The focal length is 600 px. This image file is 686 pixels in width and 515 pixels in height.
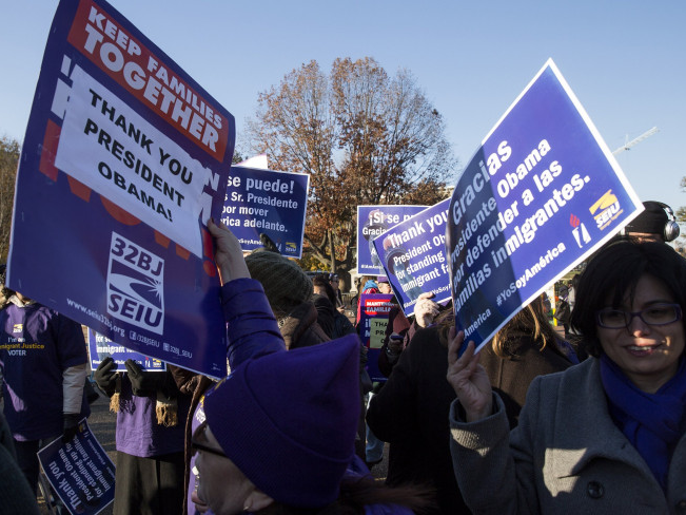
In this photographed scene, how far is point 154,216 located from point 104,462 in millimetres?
3640

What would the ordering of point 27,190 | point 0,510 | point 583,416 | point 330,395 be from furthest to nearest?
point 583,416 > point 27,190 > point 330,395 > point 0,510

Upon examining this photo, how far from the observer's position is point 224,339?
6.92ft

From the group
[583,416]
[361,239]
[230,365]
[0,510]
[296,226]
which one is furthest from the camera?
[361,239]

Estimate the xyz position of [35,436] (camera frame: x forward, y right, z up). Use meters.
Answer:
(4.75, -2.44, -1.42)

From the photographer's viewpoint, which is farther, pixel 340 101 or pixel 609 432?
pixel 340 101

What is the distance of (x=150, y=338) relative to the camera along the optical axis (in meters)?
1.78

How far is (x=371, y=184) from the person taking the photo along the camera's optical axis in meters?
34.1

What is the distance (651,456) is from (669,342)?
1.06 ft

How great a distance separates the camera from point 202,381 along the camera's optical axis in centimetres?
256

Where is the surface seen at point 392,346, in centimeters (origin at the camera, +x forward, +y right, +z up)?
(522, 43, -77)

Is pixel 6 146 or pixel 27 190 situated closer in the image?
pixel 27 190

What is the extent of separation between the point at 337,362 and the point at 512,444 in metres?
0.94

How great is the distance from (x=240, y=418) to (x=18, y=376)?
171 inches

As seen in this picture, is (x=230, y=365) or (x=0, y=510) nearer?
(x=0, y=510)

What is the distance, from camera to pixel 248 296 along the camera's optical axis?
210 centimetres

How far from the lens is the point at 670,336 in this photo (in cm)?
174

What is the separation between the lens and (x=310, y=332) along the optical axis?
9.37 ft

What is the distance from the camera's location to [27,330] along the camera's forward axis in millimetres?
4823

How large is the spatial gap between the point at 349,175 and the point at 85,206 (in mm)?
32251

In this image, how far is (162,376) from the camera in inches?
142

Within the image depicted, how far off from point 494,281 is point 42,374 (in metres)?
4.27

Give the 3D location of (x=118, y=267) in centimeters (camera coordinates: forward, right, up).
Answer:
(173, -65, -3)
